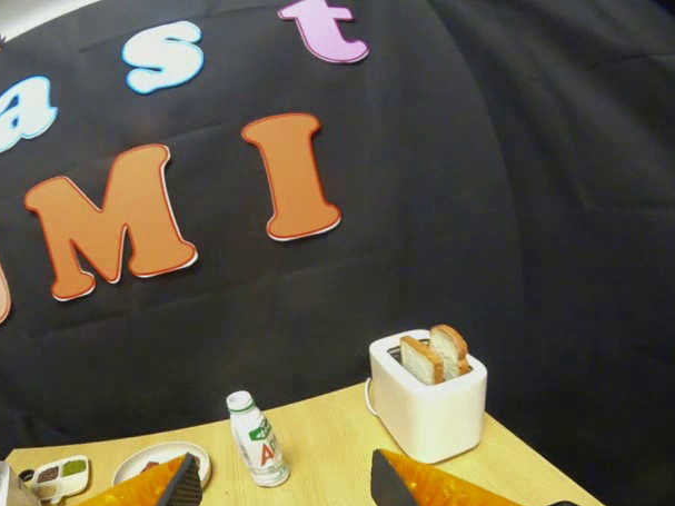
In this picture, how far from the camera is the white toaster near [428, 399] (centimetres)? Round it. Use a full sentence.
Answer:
The range from the camera to the white toaster near [428, 399] is 40 centimetres.
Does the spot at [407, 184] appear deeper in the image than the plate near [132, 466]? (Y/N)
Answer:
Y
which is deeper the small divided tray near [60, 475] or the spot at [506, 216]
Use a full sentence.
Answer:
Of the small divided tray near [60, 475] and the spot at [506, 216], the camera is farther from the spot at [506, 216].
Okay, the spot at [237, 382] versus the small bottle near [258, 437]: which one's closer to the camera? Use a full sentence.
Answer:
Of the small bottle near [258, 437] and the spot at [237, 382], the one nearer the lens is the small bottle near [258, 437].
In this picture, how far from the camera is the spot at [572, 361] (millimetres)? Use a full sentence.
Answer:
The z-distance from the camera to the spot at [572, 361] is 711 millimetres.
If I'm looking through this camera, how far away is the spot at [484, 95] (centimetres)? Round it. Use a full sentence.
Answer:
The estimated depth of the spot at [484, 95] from the camera is 82 centimetres.
